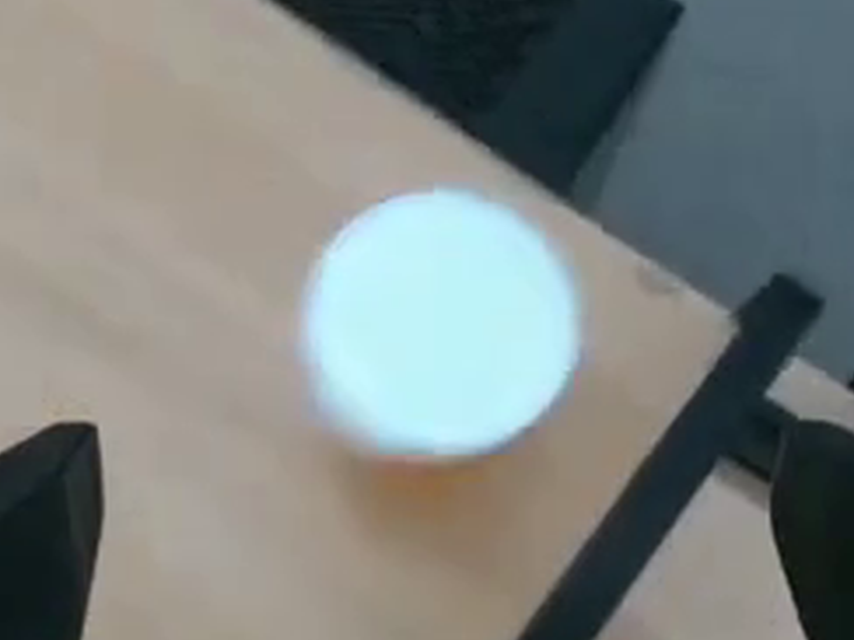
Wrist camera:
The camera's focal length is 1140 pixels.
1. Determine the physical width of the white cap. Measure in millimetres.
About 45 mm
